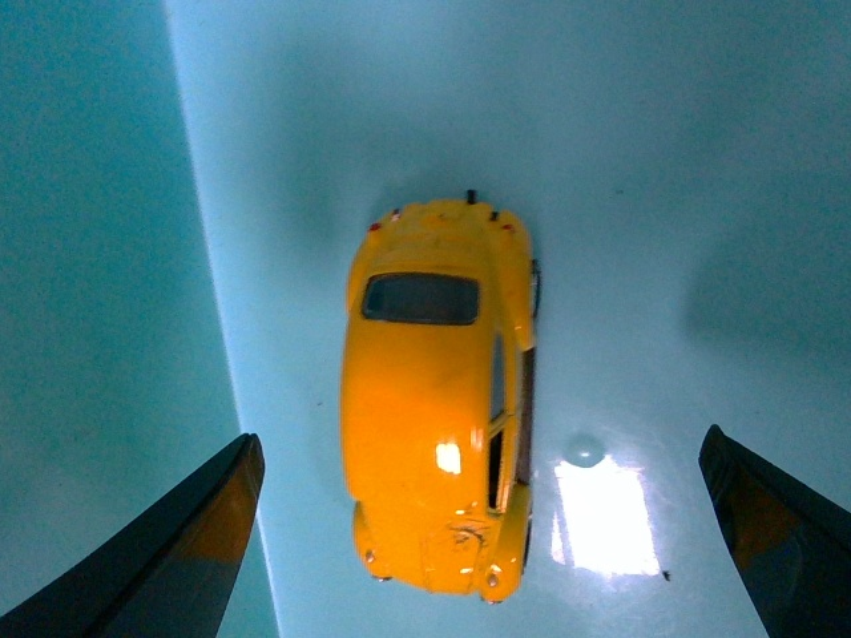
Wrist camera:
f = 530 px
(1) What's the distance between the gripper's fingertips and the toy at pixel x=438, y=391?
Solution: Roughly 11 mm.
